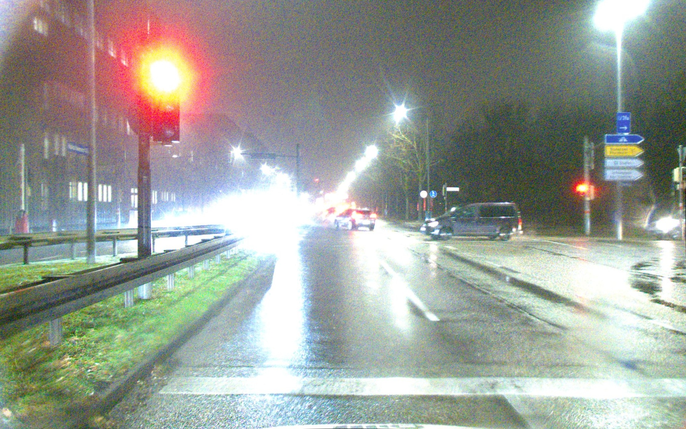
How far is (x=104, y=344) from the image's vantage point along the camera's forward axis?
5476 millimetres

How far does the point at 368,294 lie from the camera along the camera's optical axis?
10.8 metres

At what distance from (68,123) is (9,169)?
54.5ft

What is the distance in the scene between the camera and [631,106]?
25.9 meters

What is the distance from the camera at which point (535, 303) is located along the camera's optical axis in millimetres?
9814

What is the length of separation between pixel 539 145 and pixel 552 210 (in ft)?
20.9

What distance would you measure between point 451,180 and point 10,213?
33.6 meters

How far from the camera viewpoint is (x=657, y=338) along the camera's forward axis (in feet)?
23.5

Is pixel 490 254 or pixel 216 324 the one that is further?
pixel 490 254

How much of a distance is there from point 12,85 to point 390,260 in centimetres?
3832

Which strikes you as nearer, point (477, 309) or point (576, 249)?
point (477, 309)

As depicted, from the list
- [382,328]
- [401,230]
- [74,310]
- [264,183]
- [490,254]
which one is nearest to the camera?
[74,310]

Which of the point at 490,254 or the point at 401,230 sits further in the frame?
the point at 401,230

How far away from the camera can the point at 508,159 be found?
6370 centimetres

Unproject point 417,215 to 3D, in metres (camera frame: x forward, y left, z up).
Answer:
(53.12, -6.37, -0.37)

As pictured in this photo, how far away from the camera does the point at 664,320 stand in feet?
26.9

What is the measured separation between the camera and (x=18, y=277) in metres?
10.9

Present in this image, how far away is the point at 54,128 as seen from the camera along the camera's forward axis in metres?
49.5

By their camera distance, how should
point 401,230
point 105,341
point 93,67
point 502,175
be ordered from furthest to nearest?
point 502,175, point 401,230, point 93,67, point 105,341

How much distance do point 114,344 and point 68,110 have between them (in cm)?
5317

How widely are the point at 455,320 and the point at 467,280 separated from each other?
5002 mm

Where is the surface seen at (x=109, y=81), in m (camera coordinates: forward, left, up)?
(61.94, 25.65, 13.26)

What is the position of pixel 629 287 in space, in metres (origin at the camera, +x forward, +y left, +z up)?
(11.70, -5.69, -1.48)
